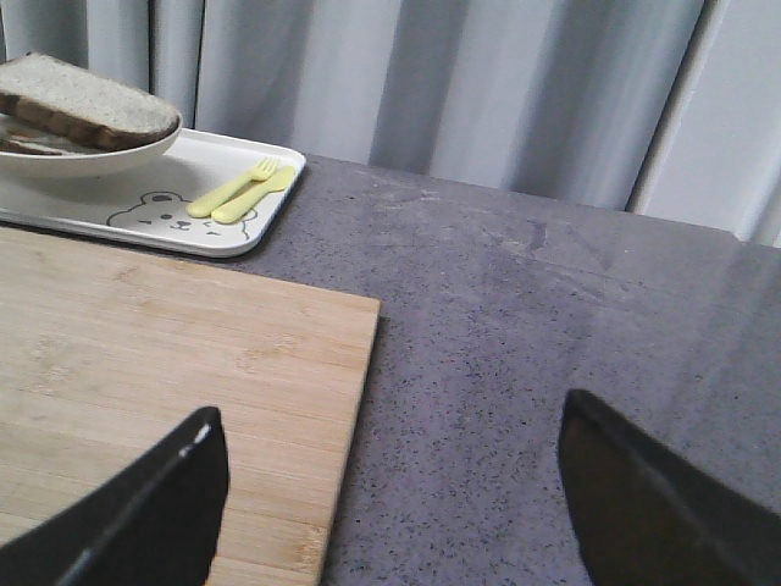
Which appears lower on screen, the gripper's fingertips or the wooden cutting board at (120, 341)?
the gripper's fingertips

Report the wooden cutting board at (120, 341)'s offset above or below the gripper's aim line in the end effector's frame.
down 8.8 cm

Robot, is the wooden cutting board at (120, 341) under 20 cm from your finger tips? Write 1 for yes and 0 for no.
0

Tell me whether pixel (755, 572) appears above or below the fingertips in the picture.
below

